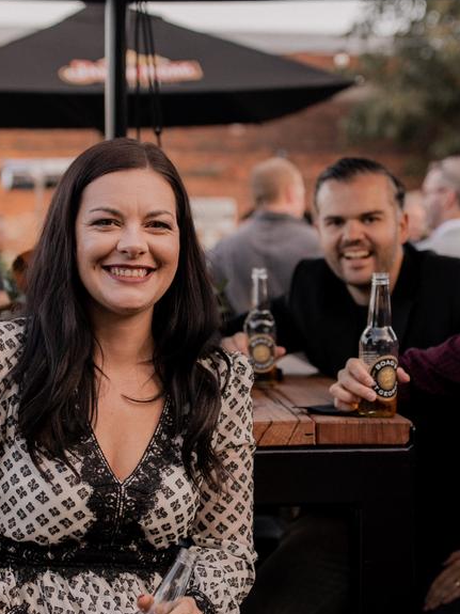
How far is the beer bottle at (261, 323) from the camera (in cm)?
269.2
